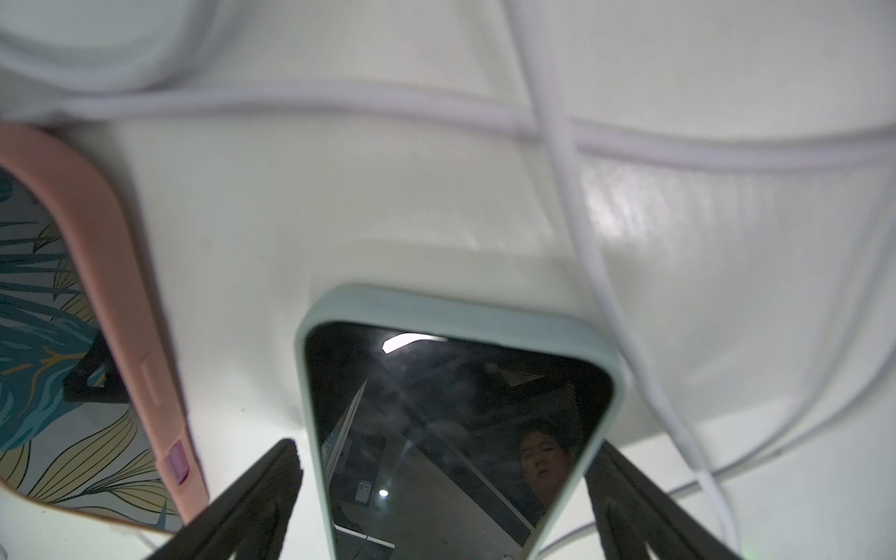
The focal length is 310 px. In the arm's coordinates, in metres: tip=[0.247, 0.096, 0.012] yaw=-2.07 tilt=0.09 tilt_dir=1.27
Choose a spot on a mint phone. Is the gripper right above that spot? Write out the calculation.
Mint phone: at (451, 412)
Going straight down, the gripper lands at: (444, 455)
Error right in the image ≈ 0.003 m
Error up in the image ≈ 0.026 m
Image right, in the arm's axes = (cos(yaw), sin(yaw)) = (cos(-2.07), sin(-2.07)) = (-0.479, -0.878)
Image up, in the arm's axes = (-sin(yaw), cos(yaw)) = (0.878, -0.479)
Move = error right × image right + error up × image up = 0.003 × (-0.479, -0.878) + 0.026 × (0.878, -0.479) = (0.021, -0.015) m
Goal = tip + move = (0.247, 0.096) + (0.021, -0.015) = (0.268, 0.081) m
Distance to move = √(0.021² + (-0.015)²) = 0.026 m
Lined up (within 0.02 m)? 0.026 ≥ 0.02, so no
